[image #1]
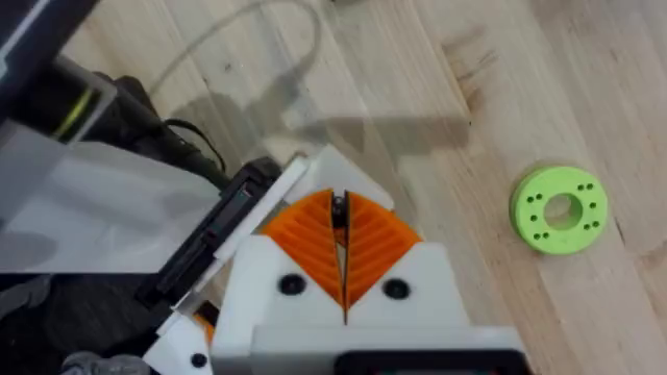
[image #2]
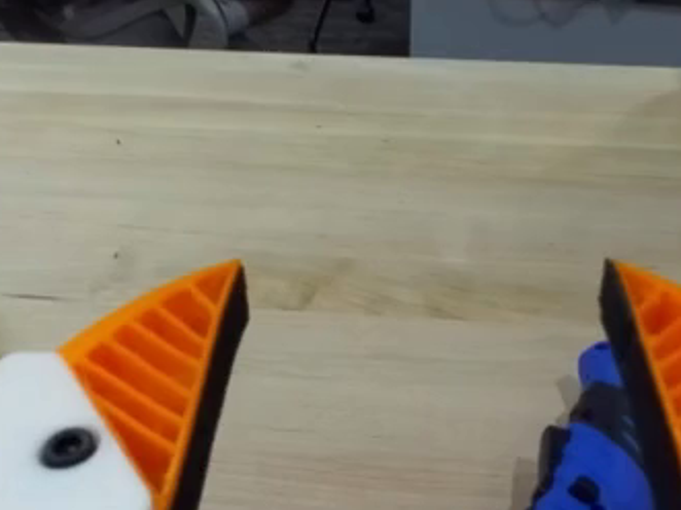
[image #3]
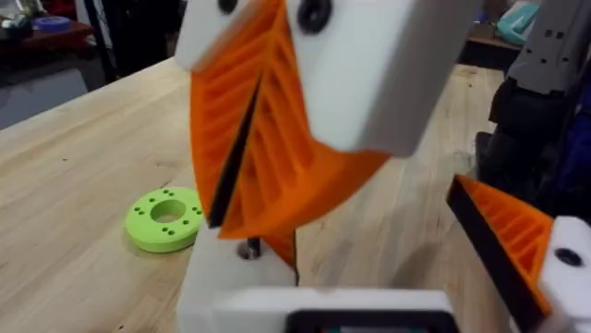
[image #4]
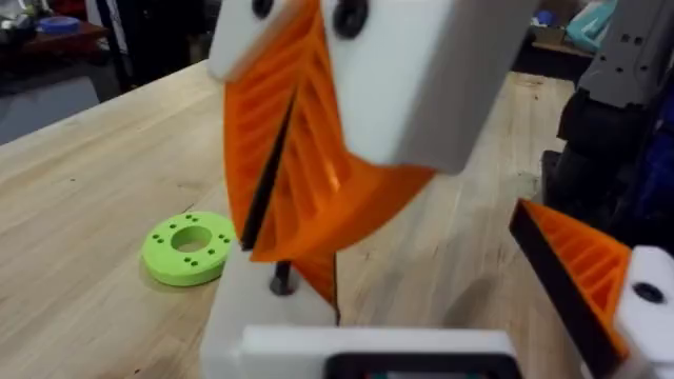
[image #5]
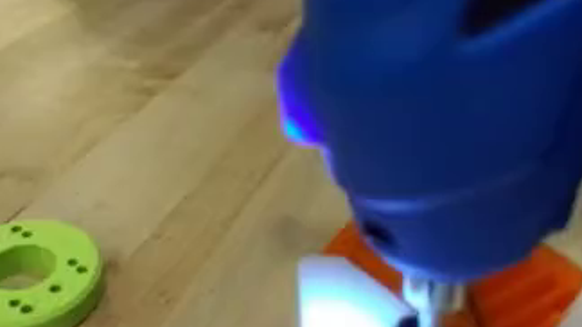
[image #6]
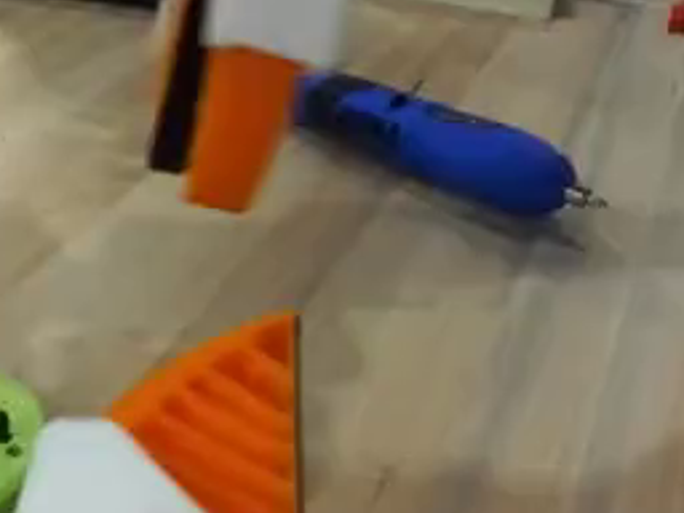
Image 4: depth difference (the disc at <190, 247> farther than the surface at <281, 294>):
259 millimetres.
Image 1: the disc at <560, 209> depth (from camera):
389 millimetres.
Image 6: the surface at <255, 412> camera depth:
170 millimetres.
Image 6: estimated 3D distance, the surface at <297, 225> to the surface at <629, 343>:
188 millimetres.
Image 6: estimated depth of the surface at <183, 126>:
346 millimetres.
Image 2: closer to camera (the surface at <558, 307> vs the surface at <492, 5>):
The surface at <558, 307>.
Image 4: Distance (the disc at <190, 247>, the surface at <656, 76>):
463 millimetres.
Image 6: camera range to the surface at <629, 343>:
476 millimetres.
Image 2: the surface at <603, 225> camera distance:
454 millimetres.
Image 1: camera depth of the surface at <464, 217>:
395 millimetres.
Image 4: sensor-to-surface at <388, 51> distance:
88 millimetres.
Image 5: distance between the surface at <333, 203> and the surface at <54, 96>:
271 millimetres.
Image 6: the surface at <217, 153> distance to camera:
303 millimetres.
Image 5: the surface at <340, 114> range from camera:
91 millimetres.
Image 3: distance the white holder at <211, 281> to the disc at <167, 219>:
294 millimetres.
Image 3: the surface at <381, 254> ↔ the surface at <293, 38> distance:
308 millimetres.
